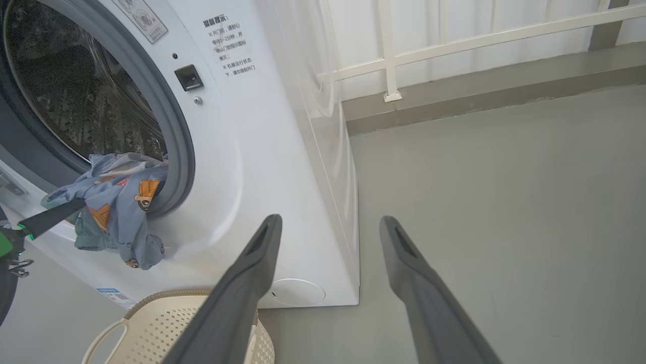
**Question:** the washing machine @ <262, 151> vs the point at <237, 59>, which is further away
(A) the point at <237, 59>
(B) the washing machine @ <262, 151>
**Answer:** (B) the washing machine @ <262, 151>

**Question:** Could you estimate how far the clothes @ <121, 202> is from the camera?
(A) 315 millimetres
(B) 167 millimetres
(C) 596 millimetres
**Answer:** (A) 315 millimetres

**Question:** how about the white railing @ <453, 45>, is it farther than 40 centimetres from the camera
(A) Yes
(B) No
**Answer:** (A) Yes

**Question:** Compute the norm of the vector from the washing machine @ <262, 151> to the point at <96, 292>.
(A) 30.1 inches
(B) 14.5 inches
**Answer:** (A) 30.1 inches

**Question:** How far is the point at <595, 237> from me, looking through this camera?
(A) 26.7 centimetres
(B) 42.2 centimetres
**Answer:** (B) 42.2 centimetres

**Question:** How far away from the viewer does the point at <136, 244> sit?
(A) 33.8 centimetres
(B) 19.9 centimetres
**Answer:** (A) 33.8 centimetres

